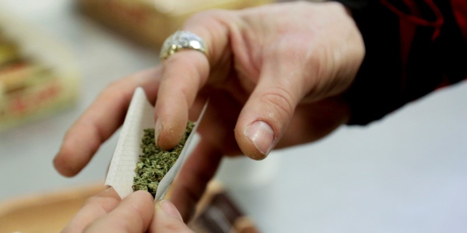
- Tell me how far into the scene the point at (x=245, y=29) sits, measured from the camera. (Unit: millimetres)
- 412 millimetres
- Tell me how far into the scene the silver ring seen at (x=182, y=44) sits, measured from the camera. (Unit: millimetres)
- 389 millimetres
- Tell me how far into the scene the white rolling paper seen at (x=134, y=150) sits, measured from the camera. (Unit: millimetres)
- 343 millimetres
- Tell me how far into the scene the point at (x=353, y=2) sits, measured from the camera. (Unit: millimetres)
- 424 millimetres
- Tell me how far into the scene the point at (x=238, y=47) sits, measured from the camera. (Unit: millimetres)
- 409 millimetres
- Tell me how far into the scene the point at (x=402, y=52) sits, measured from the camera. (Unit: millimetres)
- 419 millimetres
